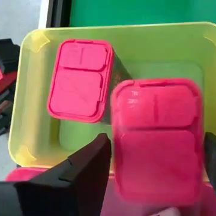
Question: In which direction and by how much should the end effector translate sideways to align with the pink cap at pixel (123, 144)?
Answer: Centering the tool tip on the pink cap at pixel (123, 144) calls for a sideways translation of 1.7 centimetres to the left.

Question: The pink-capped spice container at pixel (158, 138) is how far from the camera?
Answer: The picture puts the pink-capped spice container at pixel (158, 138) at a depth of 9.6 centimetres.

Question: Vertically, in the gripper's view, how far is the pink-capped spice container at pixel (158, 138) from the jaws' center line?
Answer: In the wrist camera image, the vertical offset of the pink-capped spice container at pixel (158, 138) from the gripper's pointing line is 0.9 centimetres up.

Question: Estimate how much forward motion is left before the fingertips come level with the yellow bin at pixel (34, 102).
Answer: For the fingertips to be even with the yellow bin at pixel (34, 102), the arm must advance 8.7 centimetres.

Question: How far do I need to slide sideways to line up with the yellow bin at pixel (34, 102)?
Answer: Measured left/right from the fingertips, the yellow bin at pixel (34, 102) sits 11.4 centimetres to the left.

